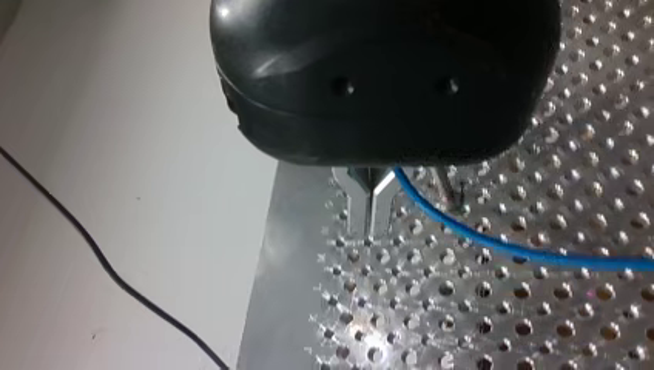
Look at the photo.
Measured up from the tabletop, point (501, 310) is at 0 mm.
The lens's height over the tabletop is 273 mm.
